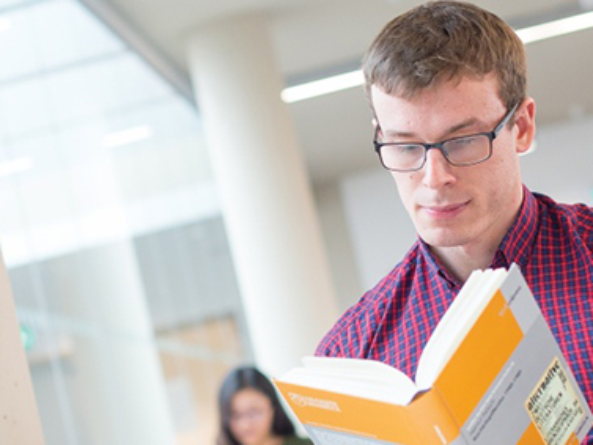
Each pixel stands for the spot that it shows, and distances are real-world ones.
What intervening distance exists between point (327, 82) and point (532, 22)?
1.52m

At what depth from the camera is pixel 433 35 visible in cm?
163

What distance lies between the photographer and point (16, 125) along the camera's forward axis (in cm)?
514

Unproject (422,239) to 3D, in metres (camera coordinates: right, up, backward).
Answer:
(0.15, -0.02, -1.76)

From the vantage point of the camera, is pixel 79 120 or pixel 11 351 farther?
pixel 79 120

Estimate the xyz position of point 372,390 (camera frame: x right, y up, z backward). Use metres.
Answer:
(0.08, -0.18, -1.52)

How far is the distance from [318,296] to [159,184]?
116cm

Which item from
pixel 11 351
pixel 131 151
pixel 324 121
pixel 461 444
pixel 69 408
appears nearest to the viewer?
pixel 461 444

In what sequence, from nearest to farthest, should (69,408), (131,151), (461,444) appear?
(461,444), (69,408), (131,151)

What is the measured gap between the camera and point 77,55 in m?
6.65

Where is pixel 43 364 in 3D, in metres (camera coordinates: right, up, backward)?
(-0.85, -0.48, -4.79)

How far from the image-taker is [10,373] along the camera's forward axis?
2499 millimetres

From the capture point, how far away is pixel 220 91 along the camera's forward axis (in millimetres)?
7932

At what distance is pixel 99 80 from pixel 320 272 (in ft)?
5.70

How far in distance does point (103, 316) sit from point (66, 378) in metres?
0.87

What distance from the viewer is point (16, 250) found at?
477cm

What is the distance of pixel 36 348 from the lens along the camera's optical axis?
4800mm

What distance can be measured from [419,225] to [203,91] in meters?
6.41

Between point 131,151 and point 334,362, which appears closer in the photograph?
point 334,362

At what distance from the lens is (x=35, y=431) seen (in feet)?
8.40

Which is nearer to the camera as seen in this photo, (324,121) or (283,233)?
(283,233)

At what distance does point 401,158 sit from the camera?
1.68 meters

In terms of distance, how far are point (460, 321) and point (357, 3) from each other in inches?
273
